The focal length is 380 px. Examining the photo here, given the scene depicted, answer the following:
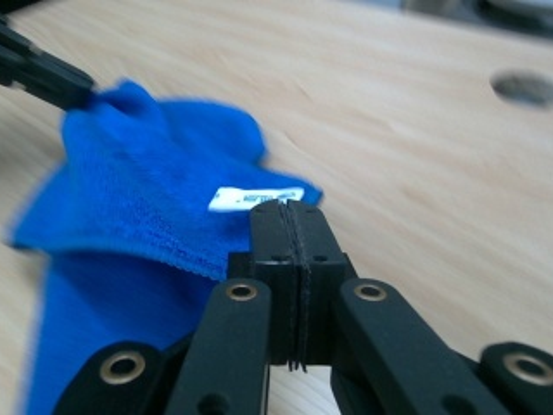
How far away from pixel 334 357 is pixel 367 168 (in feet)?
0.628

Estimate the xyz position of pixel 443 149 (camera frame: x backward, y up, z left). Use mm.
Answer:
(-263, 39, -113)

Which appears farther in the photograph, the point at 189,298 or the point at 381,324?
the point at 189,298

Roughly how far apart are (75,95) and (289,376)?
0.215 meters

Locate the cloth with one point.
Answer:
[135,199]

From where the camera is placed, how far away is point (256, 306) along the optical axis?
0.218 feet

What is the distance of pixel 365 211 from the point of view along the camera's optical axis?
0.229m

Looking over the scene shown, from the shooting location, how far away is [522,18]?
5.366 feet

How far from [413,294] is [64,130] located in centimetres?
22.2

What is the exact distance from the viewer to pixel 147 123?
0.804 feet

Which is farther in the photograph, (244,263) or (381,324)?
(244,263)

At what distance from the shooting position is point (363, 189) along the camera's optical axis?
0.241m

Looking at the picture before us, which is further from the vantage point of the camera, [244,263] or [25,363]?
[25,363]

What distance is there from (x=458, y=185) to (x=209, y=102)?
7.07 inches

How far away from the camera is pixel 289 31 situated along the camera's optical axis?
390 mm

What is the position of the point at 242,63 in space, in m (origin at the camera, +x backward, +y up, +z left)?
(-0.352, 0.136, 0.032)

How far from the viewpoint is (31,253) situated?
0.702ft

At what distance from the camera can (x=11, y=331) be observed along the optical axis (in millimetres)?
183
